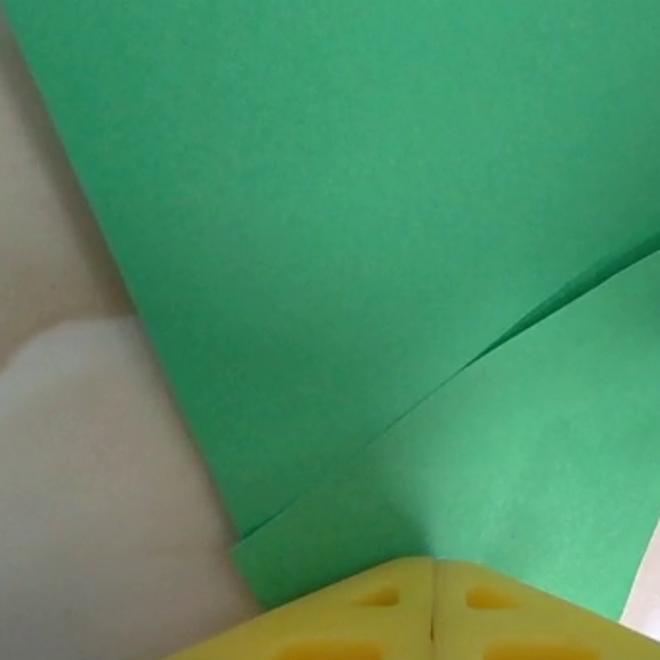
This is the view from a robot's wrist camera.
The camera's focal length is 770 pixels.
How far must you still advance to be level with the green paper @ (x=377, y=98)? 0.008m
